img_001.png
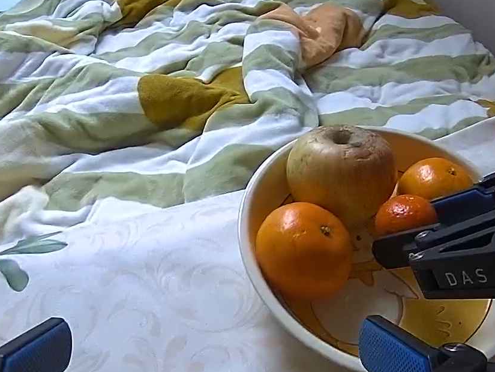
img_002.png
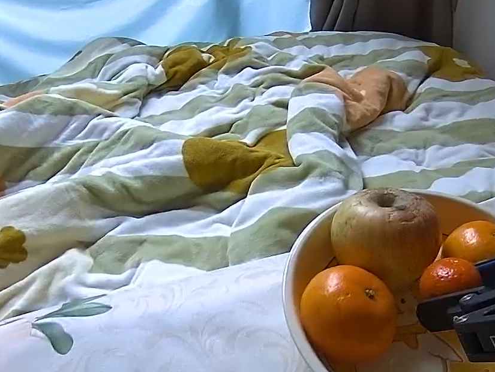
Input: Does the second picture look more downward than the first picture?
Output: No.
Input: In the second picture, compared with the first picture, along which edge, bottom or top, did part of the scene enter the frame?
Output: Top.
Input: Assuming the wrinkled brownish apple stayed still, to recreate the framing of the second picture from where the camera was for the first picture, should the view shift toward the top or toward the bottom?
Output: Toward the top.
